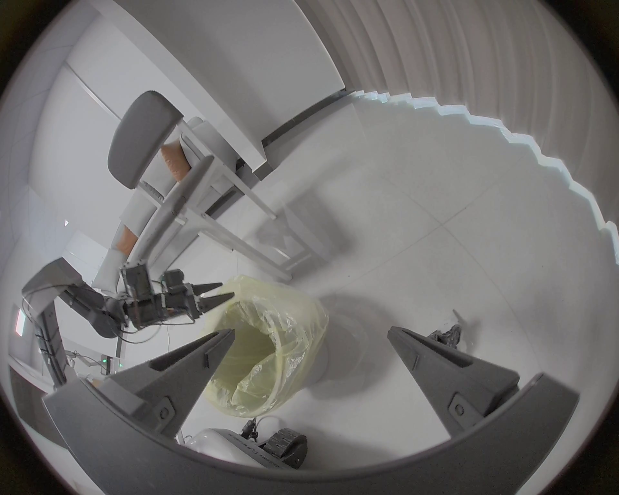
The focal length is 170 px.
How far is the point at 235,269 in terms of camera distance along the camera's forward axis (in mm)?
809

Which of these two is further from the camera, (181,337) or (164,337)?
(164,337)

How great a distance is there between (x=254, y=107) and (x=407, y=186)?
1656 mm

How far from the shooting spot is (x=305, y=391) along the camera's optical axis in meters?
0.381

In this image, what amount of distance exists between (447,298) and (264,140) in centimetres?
196.9

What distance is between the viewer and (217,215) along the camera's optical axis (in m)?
1.336

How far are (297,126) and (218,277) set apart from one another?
161.5 centimetres

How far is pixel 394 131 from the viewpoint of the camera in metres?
0.731

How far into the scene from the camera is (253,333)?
14.73 inches

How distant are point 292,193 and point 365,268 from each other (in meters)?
0.592

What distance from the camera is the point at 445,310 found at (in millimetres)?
319

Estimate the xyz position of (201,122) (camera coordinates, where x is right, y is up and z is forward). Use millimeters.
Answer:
(-998, 1173, 1167)

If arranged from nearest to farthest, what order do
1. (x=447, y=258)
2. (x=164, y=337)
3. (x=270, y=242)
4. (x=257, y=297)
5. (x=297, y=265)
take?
(x=257, y=297), (x=447, y=258), (x=297, y=265), (x=270, y=242), (x=164, y=337)

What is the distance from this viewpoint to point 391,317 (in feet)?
1.248

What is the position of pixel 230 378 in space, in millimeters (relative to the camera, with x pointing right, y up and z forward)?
(-175, -292, 296)

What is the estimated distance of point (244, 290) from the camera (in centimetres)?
32.6

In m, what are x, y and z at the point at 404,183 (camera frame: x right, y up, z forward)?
(0.357, 0.242, 0.551)

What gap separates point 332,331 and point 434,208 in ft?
1.600

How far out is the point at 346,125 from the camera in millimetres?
1017

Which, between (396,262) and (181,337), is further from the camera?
(181,337)

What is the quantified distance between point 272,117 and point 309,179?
46.38 inches

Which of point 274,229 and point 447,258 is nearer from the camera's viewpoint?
point 447,258

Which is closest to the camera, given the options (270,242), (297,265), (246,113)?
(297,265)
